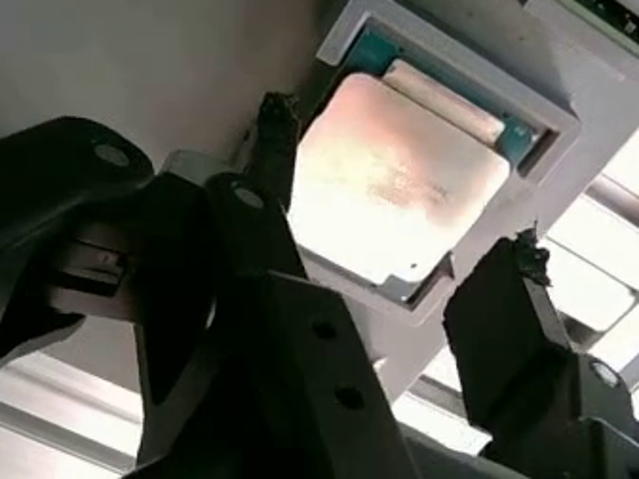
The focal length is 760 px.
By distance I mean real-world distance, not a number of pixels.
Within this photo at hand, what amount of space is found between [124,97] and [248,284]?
0.317 ft

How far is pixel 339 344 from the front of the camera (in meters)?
0.086

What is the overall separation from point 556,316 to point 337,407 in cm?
6.7

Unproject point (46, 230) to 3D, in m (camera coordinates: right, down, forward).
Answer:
(-0.034, -0.001, 0.094)

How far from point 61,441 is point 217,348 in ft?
0.565

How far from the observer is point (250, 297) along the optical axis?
0.091m

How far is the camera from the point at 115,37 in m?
0.167

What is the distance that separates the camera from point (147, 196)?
0.109 metres

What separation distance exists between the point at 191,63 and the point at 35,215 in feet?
0.285

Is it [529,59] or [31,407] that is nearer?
[529,59]

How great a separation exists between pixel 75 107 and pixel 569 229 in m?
0.127

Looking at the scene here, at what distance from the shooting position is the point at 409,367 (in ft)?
0.707

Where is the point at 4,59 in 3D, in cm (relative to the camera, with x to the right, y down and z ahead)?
(-7.0, -4.0, 17.0)

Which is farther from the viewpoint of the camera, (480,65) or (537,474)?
(480,65)

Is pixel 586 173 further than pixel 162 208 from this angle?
Yes

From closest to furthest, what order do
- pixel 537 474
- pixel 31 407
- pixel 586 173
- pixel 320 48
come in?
pixel 537 474 < pixel 320 48 < pixel 586 173 < pixel 31 407

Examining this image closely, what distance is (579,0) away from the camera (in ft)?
0.454

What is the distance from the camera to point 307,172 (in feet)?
0.547

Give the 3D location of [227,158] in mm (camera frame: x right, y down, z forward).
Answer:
(-22, -19, 181)

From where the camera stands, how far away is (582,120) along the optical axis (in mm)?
174

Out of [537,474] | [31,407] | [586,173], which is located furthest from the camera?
[31,407]

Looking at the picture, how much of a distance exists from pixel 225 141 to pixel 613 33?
0.287 feet

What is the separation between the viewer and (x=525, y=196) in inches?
7.28
